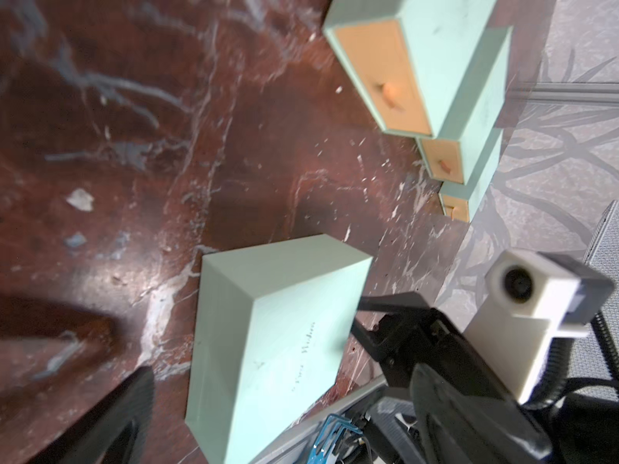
Prompt: How far across, left or right, is the box at pixel x=264, y=341 from the jaws in centimetres? Number only. Count left as positive.
Response: +0.7

Prompt: How far should the end effector advance along its axis to be level with the box at pixel x=264, y=341 in centimetres? Number only.
Response: 1.1

Prompt: vertical offset, wrist-cam image, gripper line to the box at pixel x=264, y=341
(in centimetres) Number only. Count down as positive.
Response: -0.6

